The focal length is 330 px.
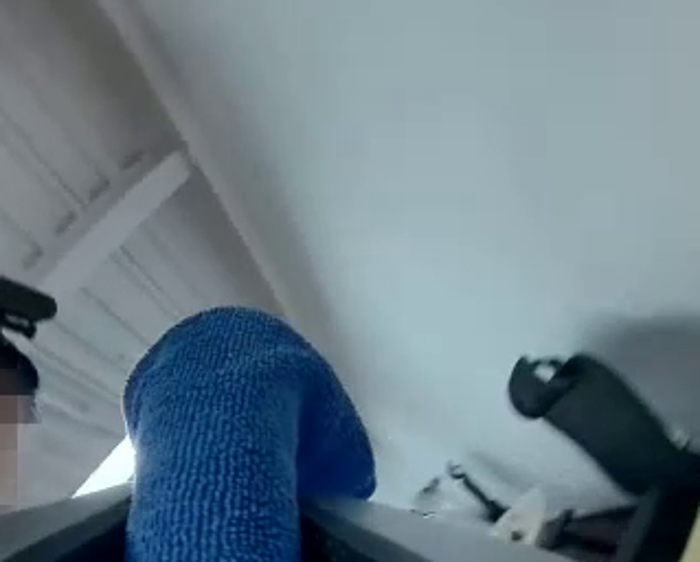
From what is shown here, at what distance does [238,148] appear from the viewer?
4.294 feet

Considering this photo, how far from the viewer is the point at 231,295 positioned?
2.277 metres

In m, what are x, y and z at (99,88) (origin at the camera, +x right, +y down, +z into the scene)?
(-1.074, -0.970, 1.167)

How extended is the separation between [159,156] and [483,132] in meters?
1.433

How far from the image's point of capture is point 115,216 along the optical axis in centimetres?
119.4

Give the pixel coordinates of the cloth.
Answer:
(220,521)

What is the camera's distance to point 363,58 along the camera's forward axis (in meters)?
0.809

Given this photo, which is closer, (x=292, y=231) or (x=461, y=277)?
(x=461, y=277)

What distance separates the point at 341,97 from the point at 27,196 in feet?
4.620

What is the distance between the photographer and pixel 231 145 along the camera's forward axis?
4.313ft

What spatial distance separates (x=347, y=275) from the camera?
1.649 m

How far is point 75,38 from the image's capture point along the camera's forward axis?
97.8cm

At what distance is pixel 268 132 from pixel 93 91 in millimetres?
918

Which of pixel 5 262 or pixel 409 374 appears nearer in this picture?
pixel 5 262

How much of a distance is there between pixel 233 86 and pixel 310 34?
40.3cm

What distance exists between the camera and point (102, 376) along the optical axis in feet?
5.150

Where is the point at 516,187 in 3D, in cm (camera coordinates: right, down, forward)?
(42.7, -23.5, 86.2)

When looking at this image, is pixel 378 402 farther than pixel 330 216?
Yes
